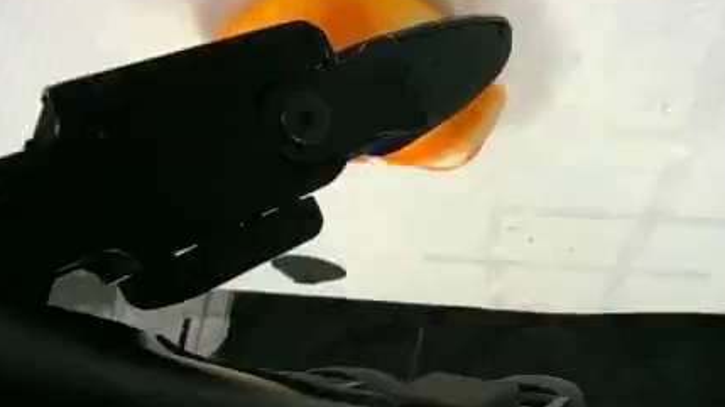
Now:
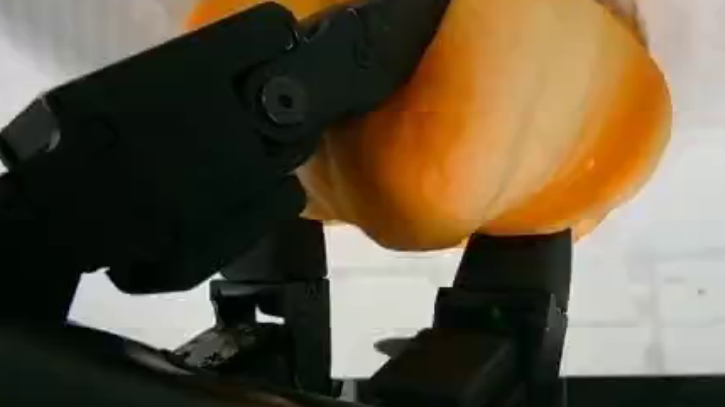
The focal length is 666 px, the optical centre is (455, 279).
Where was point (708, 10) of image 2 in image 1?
[537, 62]
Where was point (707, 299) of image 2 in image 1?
[535, 247]
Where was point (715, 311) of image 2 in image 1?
[540, 258]
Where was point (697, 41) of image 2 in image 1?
[530, 76]
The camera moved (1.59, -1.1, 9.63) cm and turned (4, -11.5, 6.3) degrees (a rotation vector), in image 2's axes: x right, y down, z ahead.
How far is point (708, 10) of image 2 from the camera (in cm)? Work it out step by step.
Same point in image 1: (537, 62)
Lens distortion: small
Without the rotation = (537, 62) rotated by (-4, 11.5, -6.3) degrees = (652, 89)
Shift in y = 89 − 10 = 79 px
Pixels from centre = 89 − 279 = -190 px
Depth = (focal length × move down − pixels from centre × move ahead) ÷ shift = (666 × (-1.1) − (-190) × 9.63) ÷ 79 = (-732.6 − (-1829.7)) ÷ 79 = 1097.1 ÷ 79 = 13.9 cm
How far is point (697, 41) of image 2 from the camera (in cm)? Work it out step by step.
Same point in image 1: (530, 76)
Lens distortion: small
Without the rotation = (530, 76) rotated by (-4, 11.5, -6.3) degrees = (646, 104)
Shift in y = 104 − 41 = 63 px
Pixels from centre = 104 − 279 = -175 px
Depth = (focal length × move down − pixels from centre × move ahead) ÷ shift = (666 × (-1.1) − (-175) × 9.63) ÷ 63 = (-732.6 − (-1685.25)) ÷ 63 = 952.65 ÷ 63 = 15.1 cm
